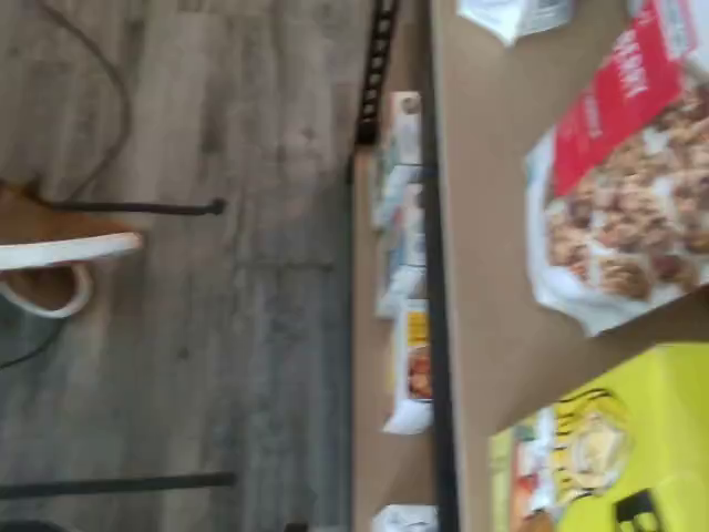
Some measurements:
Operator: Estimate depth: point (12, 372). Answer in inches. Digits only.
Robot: 41.3
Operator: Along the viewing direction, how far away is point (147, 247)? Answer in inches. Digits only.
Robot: 45.6
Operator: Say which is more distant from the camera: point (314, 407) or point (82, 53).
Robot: point (82, 53)
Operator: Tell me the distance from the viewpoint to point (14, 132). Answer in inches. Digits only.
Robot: 48.7
